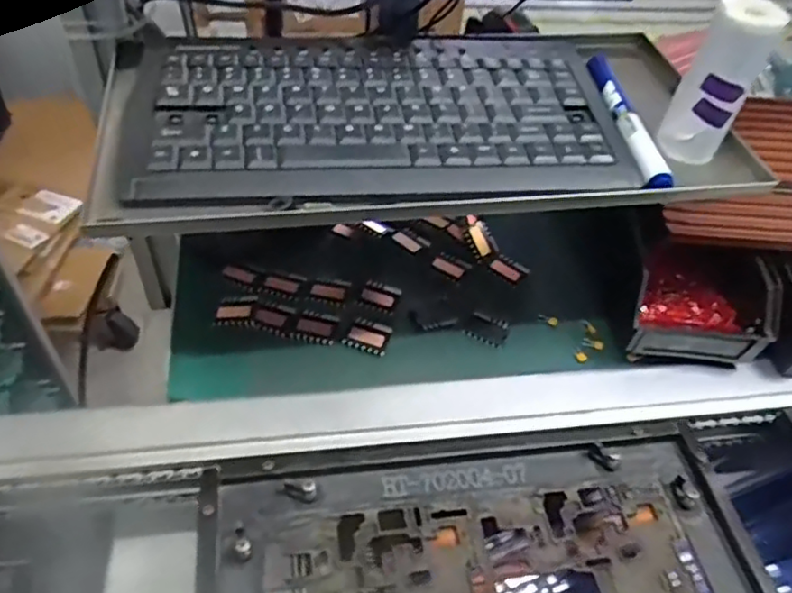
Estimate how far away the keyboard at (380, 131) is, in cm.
39.4
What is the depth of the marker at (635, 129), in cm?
41.5
